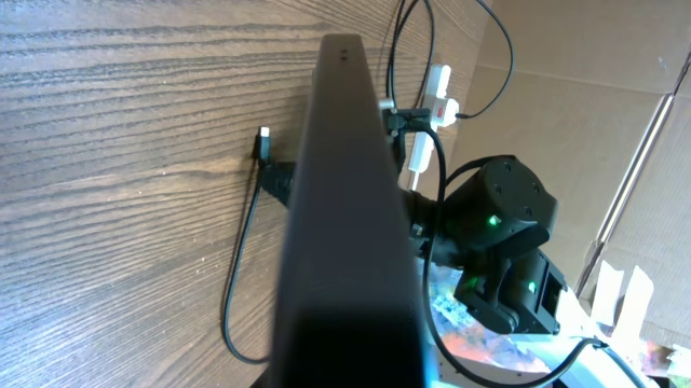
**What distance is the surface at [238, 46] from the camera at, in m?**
0.254 meters.

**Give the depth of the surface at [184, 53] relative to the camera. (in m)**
The camera is 0.220 meters from the surface at [184, 53].

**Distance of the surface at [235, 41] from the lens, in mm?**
It's about 252 millimeters away.

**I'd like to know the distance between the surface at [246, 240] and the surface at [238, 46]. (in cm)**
My estimate is 17.1 centimeters.

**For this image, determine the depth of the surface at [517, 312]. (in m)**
Close to 0.304 meters.

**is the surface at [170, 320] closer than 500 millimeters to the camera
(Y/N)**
Y

